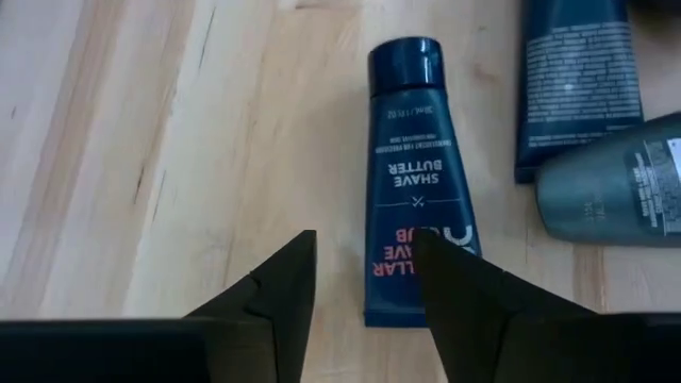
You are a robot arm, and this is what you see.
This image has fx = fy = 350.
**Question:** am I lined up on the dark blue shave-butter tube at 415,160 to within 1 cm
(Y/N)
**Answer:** N.

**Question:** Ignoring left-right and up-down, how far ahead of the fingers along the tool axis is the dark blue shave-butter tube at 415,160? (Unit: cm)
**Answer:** About 1.8 cm.

